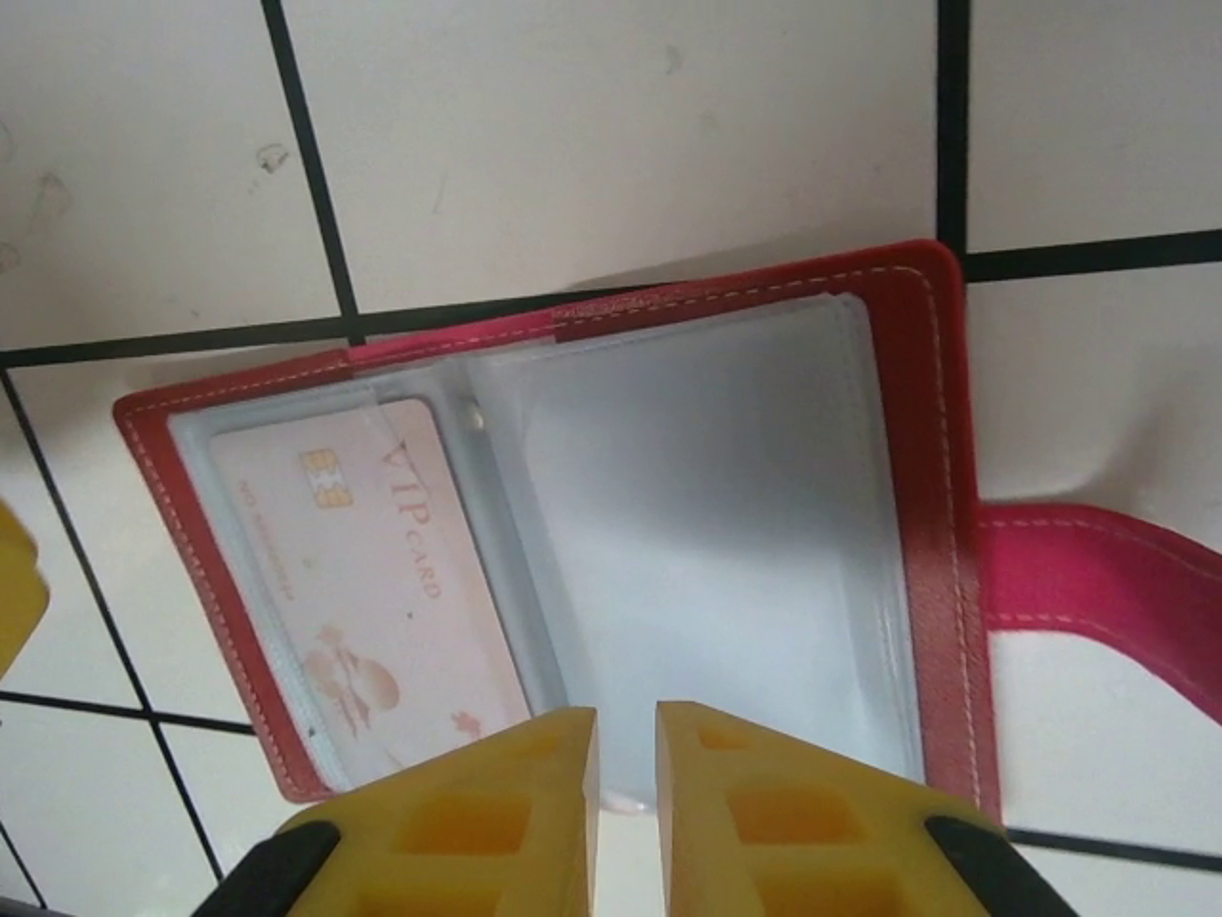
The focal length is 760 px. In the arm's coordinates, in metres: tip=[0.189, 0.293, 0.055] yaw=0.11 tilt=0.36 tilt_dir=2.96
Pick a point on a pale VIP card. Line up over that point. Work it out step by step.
Pale VIP card: at (346, 497)
Going straight down, the gripper lands at: (701, 595)
Offset right in the picture ≈ -0.067 m
Offset up in the picture ≈ 0.011 m
Picture right, in the arm's axes = (cos(yaw), sin(yaw)) = (cos(0.11), sin(0.11)) = (0.994, 0.110)
Picture up, in the arm's axes = (-sin(yaw), cos(yaw)) = (-0.110, 0.994)
Move = offset right · picture right + offset up · picture up = -0.067 · (0.994, 0.110) + 0.011 · (-0.110, 0.994) = (-0.068, 0.004) m
Goal = tip + move = (0.189, 0.293) + (-0.068, 0.004) = (0.121, 0.297) m
Distance to move = √((-0.068)² + 0.004²) = 0.068 m
Lined up before the move (within 0.02 m)? 0.068 ≥ 0.02, so no
